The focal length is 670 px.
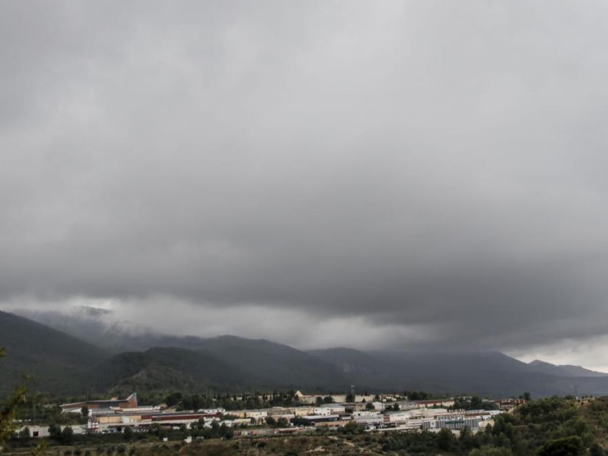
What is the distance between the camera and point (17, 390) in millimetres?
12243

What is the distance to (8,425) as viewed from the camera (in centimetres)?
1255

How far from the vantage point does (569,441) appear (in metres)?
68.5

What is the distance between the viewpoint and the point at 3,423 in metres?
12.5

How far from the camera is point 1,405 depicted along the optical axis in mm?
12993

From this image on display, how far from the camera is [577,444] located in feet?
228
